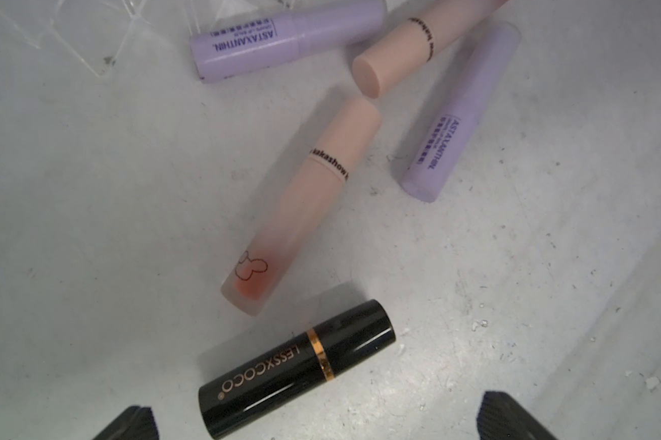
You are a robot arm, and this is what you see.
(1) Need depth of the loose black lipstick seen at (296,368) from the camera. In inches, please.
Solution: ~5.0 in
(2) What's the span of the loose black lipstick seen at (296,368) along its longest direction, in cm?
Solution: ~7.7 cm
